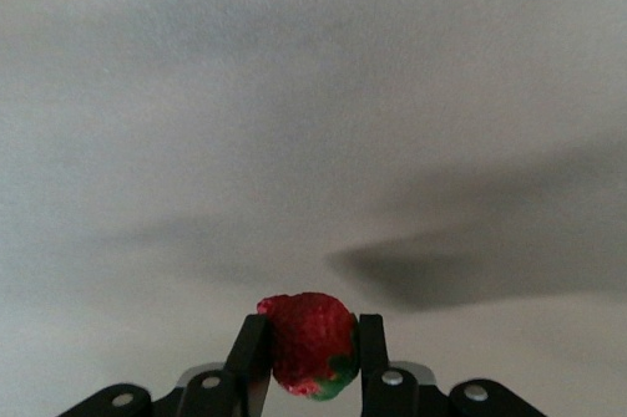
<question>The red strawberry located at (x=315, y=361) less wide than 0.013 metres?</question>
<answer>nope</answer>
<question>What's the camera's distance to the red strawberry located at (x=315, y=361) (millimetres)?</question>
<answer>145 millimetres</answer>
